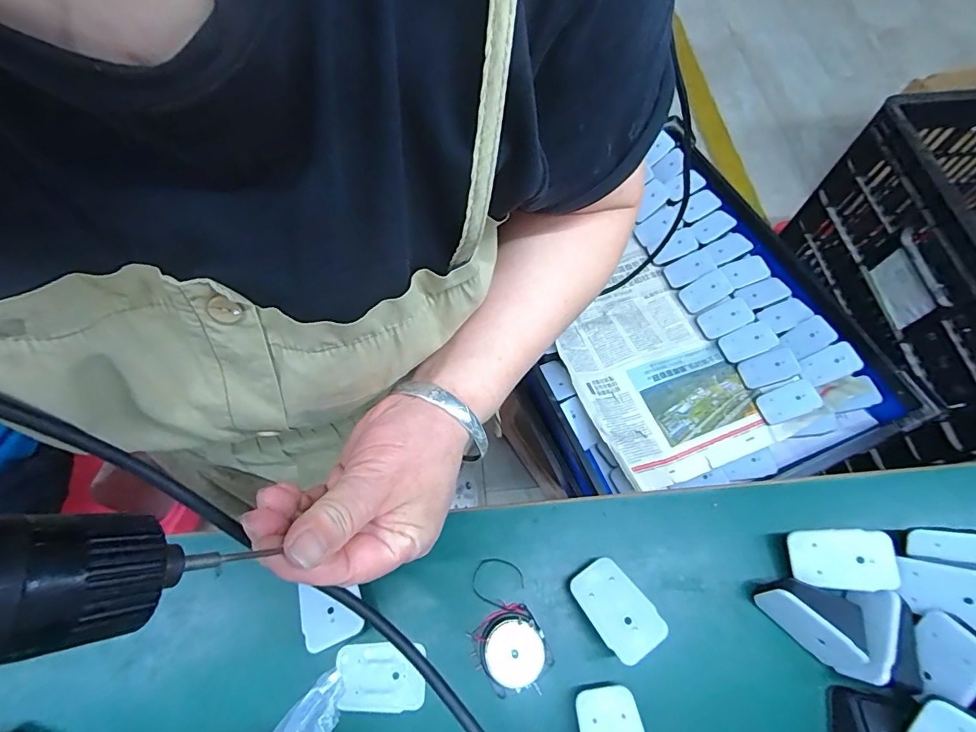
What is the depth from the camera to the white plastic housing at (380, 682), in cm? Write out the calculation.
Edges: (341, 678), (424, 679)
True span parallel to the image plane ≈ 6.4 cm
Span in the image = sqrt((424 - 341)^2 + (679 - 678)^2) = 83 px
Focal length ≈ 470 px
Distance = focal length * true span / span in the image = 470 * 6.4 / 83 = 36.2 cm
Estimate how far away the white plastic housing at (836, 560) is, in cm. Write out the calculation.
Edges: (788, 560), (896, 560)
True span parallel to the image plane ≈ 8.5 cm
Span in the image = 896 - 788 = 108 px
Distance = focal length * true span / span in the image = 470 * 8.5 / 108 = 37.0 cm
